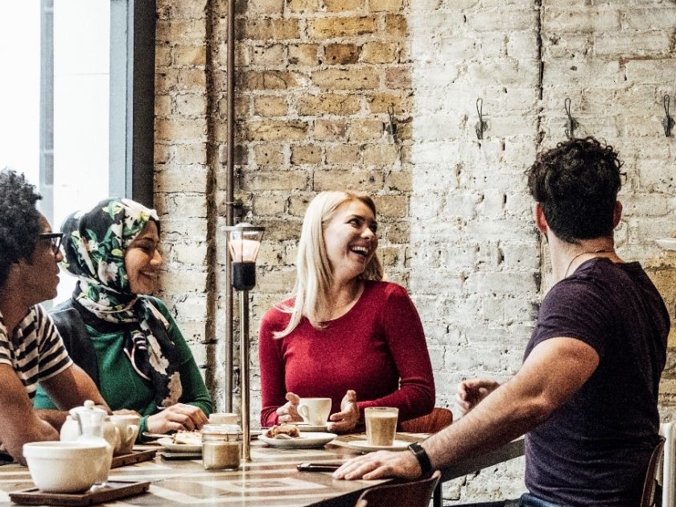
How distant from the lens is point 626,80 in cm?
466

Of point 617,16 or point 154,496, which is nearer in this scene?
point 154,496

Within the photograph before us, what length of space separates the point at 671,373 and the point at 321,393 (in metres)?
1.28

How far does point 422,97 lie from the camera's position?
16.0 feet

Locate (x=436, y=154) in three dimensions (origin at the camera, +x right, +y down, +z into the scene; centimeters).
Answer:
(32, -32, 486)

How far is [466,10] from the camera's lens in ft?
15.9

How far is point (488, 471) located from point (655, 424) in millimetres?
1608

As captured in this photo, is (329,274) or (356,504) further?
(329,274)

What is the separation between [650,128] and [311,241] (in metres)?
1.28

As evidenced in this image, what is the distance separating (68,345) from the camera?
12.9ft

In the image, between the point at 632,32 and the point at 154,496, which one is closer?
the point at 154,496

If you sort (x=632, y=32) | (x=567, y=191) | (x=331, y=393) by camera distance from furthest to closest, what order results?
1. (x=632, y=32)
2. (x=331, y=393)
3. (x=567, y=191)

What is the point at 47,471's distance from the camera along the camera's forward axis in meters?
2.57

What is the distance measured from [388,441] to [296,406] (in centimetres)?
47

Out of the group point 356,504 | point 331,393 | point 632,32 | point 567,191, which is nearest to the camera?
point 356,504

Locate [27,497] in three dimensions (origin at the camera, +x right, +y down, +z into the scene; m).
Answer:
(-0.53, 0.42, 2.57)

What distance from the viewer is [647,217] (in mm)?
4638

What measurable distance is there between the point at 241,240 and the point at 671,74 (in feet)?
6.99

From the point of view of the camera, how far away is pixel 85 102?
5.10 meters

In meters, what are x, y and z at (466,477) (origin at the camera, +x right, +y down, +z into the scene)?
(0.42, 0.74, 4.85)

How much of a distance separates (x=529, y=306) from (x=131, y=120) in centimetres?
151

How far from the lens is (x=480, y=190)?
4809 millimetres

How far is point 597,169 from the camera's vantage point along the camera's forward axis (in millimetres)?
3139
